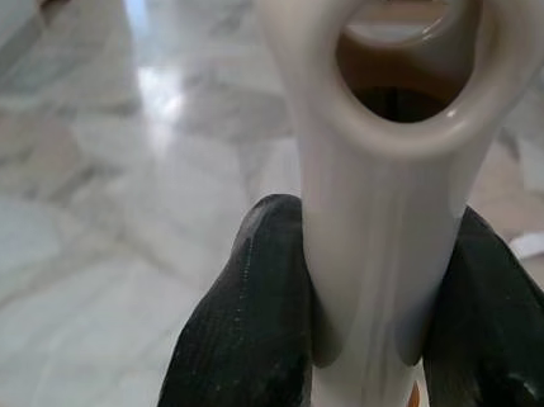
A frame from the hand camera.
### The surface at (x=351, y=339): more than 12 cm from the lens or not?
No.

### If you stretched a string from the surface at (x=75, y=348) straight to the surface at (x=9, y=287), how long would it be? Tell me briefly.
Just about 21 cm.

### How far are the surface at (x=294, y=298) and the surface at (x=85, y=304) from each other? Answer in a sentence.
That's roughly 103 cm.

### How far apart are the surface at (x=362, y=329) and the surface at (x=62, y=258) in real space, point to point? Tell me briefly.
~112 cm

### Order the surface at (x=362, y=329) and the surface at (x=9, y=287) by distance to the camera: which is closest? Answer in a sentence.
That's the surface at (x=362, y=329).

### How far away does the surface at (x=75, y=348) sit from the point where this was shot? Tell me briefly.
Close to 95 cm.

### I want to know how far the surface at (x=62, y=258) is from the camera. Tell me briefly.
About 110 cm.

### How far is the surface at (x=294, y=298) from where the picture was taken? Tell me briefly.
Around 7 cm.

